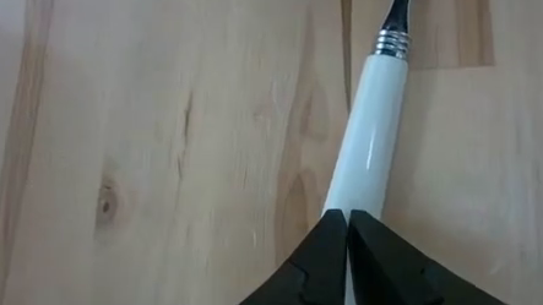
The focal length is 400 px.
<question>Work out how far the white handle @ (345, 184) is from pixel (330, 271).</question>
<answer>My estimate is 4.6 cm.</answer>
<question>Is the white handle @ (345, 184) less than 22 cm away from where the picture was taken?</question>
<answer>yes</answer>
<question>Tell me the distance between the camera and pixel (90, 234).</question>
<answer>It's roughly 14.1 cm from the lens.</answer>
<question>Pick the farther one: pixel (330, 271) or pixel (177, 243).</question>
<answer>Pixel (177, 243), I'd say.</answer>
<question>At what distance from the camera does pixel (541, 142) appear?</question>
<answer>10.5 cm, roughly.</answer>
<question>Which would the camera see as farther away: pixel (180, 10) or pixel (378, 123)?</question>
<answer>Pixel (180, 10) is further.</answer>
<question>Would you say pixel (266, 113) sits under 30 cm away from the camera?</question>
<answer>yes</answer>
